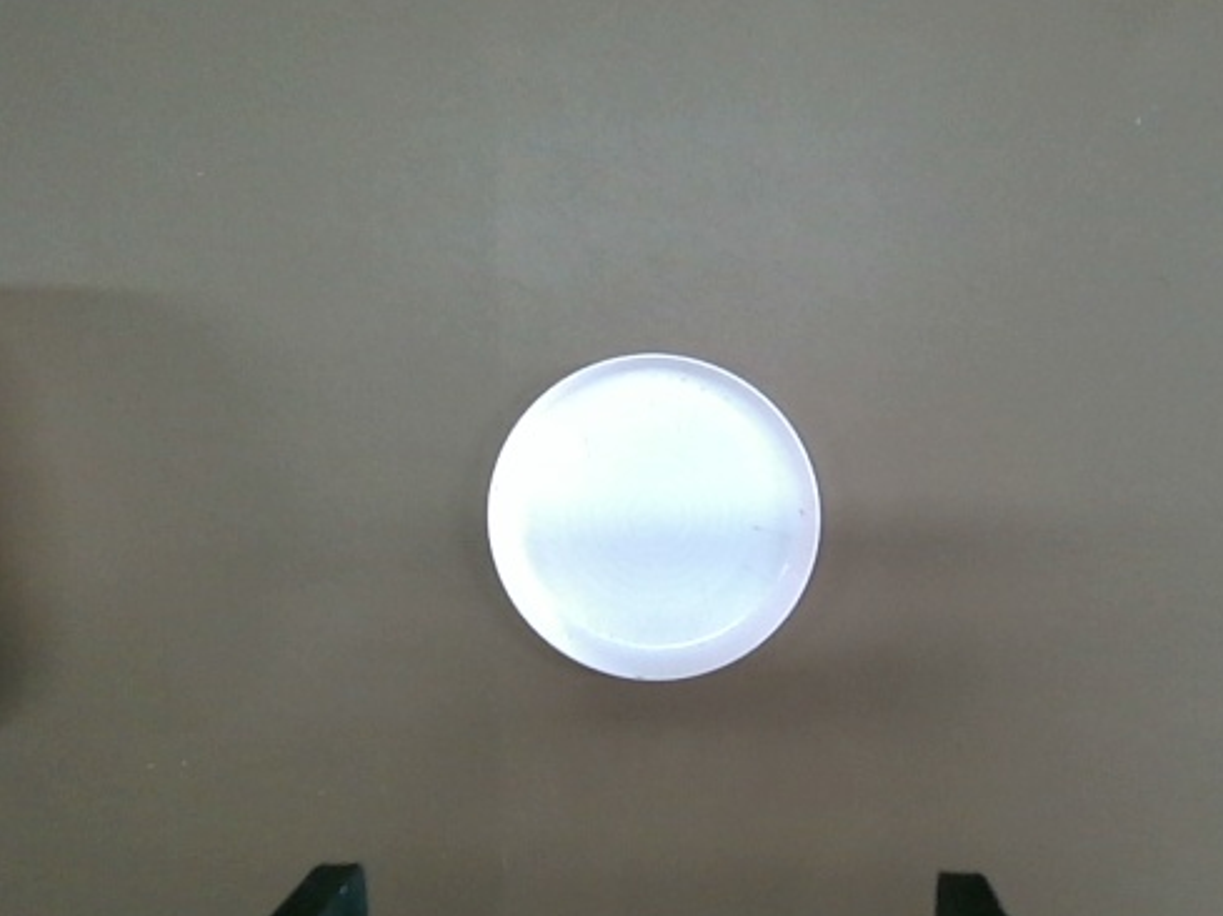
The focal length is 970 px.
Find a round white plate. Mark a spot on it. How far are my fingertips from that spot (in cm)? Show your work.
Where the fingertips would meet: pixel (660, 895), depth ≈ 16.4 cm
Round white plate: pixel (654, 486), depth ≈ 55.4 cm
Ahead = object depth − fingertip depth = 55.4 − 16.4 = 39.0 cm
Right of the fingertips ≈ -2.9 cm
Down from the fingertips ≈ -9.2 cm
Straight-line distance = √(ahead² + right² + down²) = √(39.0² + (-2.9)² + (-9.2)²) = 40.2 cm
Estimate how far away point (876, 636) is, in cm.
57.7
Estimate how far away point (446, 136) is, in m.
0.516
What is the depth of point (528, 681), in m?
0.578
